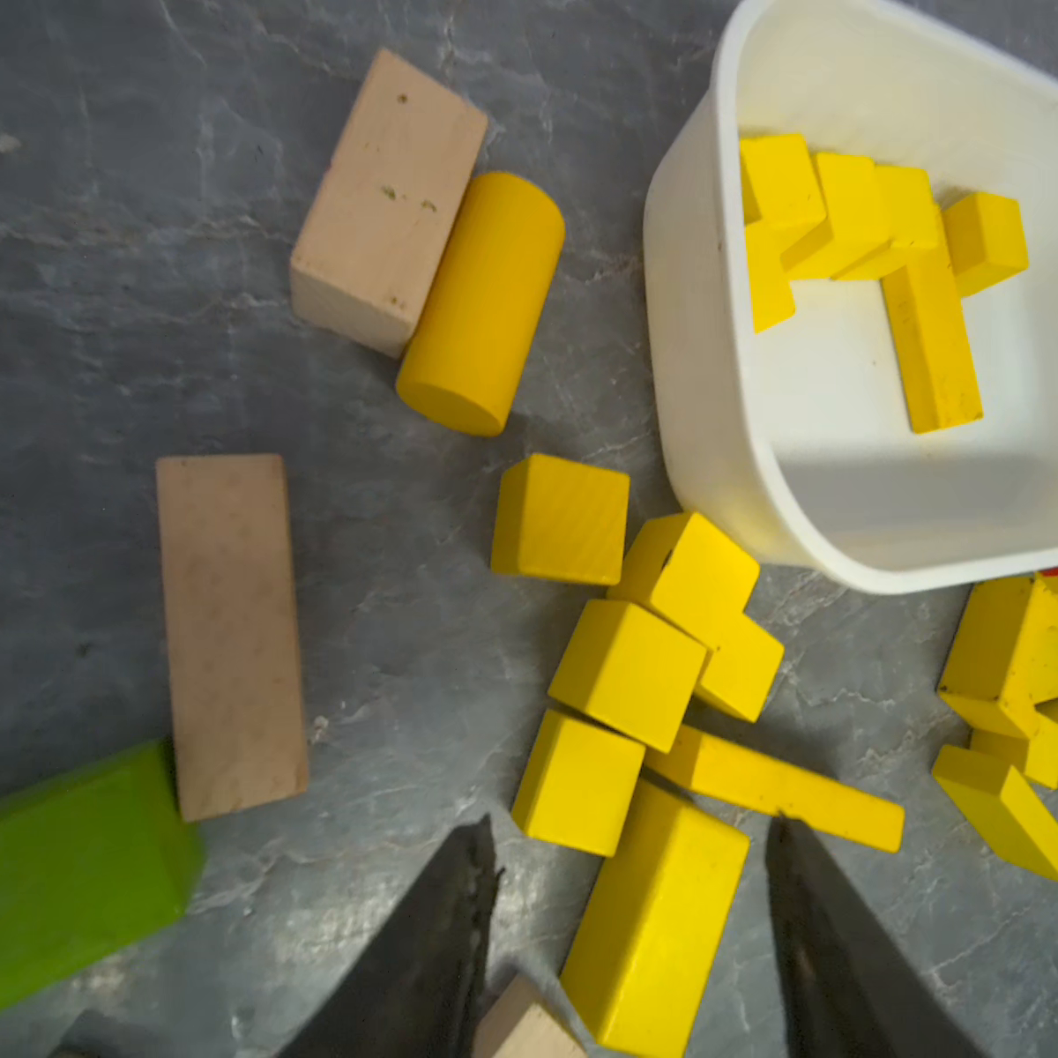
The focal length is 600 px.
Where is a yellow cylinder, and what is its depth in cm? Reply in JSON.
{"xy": [465, 354], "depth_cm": 15.0}
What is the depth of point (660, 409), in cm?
19.3
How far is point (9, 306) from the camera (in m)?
0.133
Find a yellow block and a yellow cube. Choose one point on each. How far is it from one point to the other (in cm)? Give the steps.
Yellow block: at (642, 953), depth ≈ 15.7 cm
Yellow cube: at (584, 762), depth ≈ 16.8 cm
Gap in the image plane ≈ 4.6 cm
Depth gap = 16.8 - 15.7 = 1.1 cm
Straight-line distance = sqrt(gap in the image plane^2 + depth gap^2) = sqrt(4.6^2 + 1.1^2) = 4.7 cm
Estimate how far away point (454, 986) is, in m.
0.078
